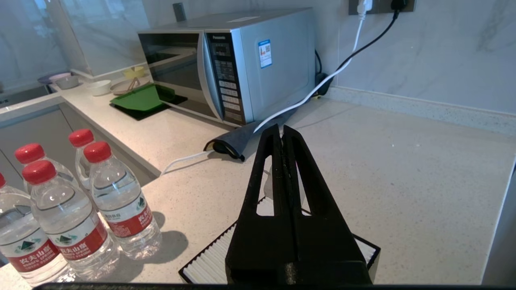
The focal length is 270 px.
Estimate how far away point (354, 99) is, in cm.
79.4
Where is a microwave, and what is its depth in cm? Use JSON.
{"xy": [231, 59], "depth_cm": 59.8}
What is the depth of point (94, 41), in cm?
126.2
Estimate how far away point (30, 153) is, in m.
0.361
